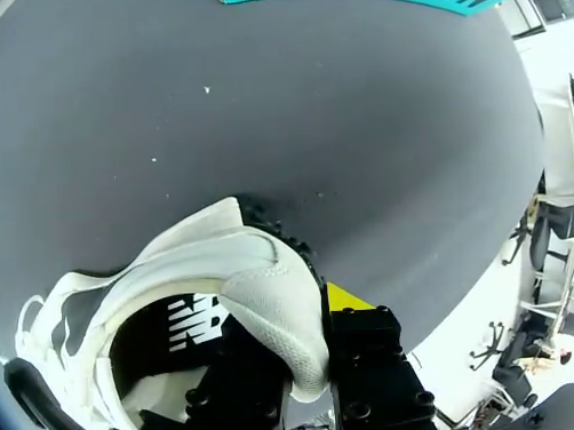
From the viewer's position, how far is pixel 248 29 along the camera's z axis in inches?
5.83

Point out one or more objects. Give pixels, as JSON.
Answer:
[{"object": "shoe", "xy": [253, 285]}]

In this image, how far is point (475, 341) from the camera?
1.651m

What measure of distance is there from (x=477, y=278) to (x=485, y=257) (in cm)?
3.4

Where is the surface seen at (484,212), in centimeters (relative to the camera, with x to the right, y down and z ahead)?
(26.8, 0.1, 25.1)

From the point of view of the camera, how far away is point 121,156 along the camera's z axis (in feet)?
0.463

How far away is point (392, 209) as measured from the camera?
0.204 metres

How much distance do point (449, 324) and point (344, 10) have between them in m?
2.031

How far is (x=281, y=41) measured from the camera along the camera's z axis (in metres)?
0.157

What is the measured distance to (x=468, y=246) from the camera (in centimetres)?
24.8

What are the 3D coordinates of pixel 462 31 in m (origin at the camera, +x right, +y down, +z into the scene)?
(0.252, -0.270, 0.206)

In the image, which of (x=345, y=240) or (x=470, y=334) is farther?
(x=470, y=334)

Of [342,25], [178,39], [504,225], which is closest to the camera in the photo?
[178,39]

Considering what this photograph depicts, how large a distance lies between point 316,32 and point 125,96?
0.532 ft

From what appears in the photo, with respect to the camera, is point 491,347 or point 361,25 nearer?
point 361,25

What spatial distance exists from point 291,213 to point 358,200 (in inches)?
2.28

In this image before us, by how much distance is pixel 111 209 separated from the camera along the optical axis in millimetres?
144

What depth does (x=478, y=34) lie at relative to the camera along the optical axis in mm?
217
